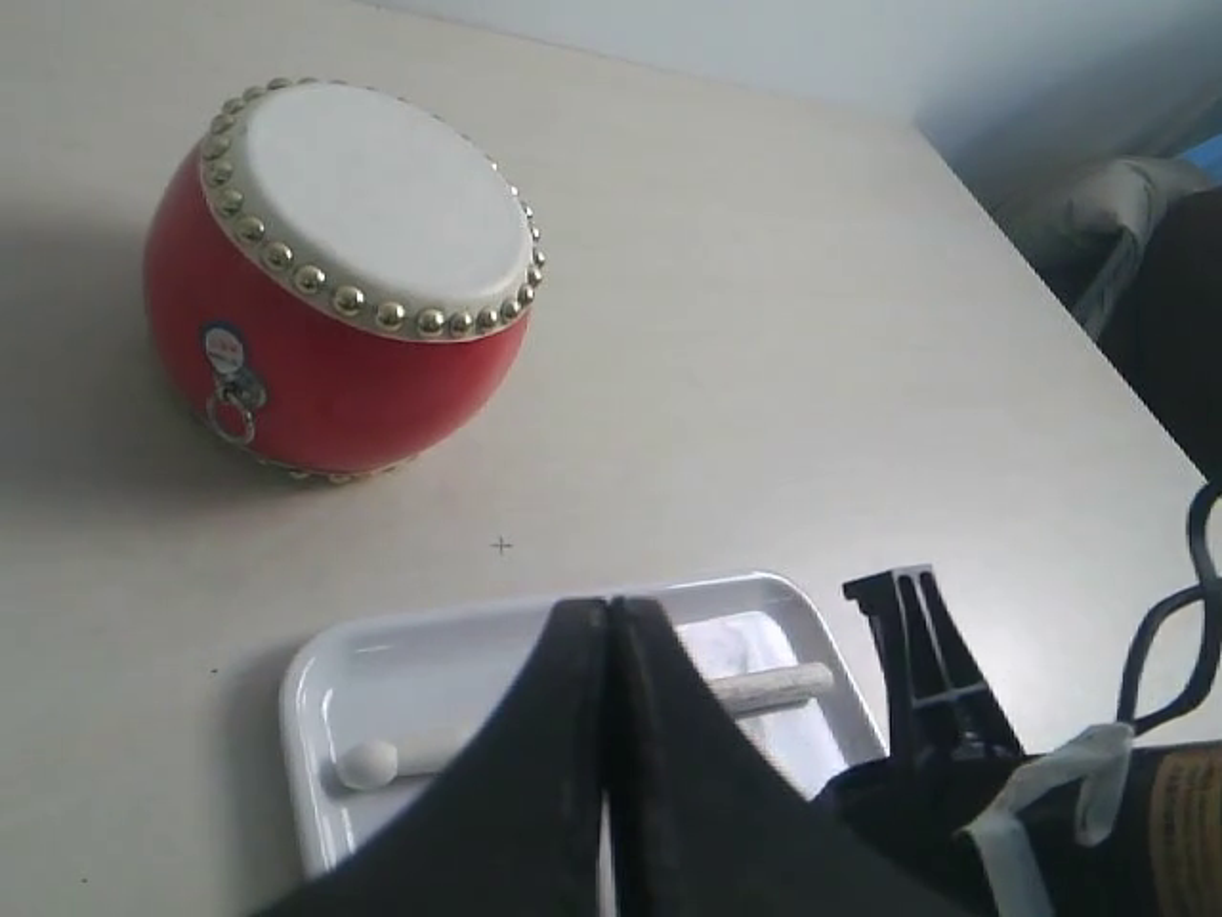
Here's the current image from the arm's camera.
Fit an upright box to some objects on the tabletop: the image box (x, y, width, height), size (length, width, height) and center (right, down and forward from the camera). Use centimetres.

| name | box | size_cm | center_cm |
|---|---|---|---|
| red drum | [145, 80, 399, 400] | [11.7, 11.7, 10.7] | [-10.3, -5.5, 35.3] |

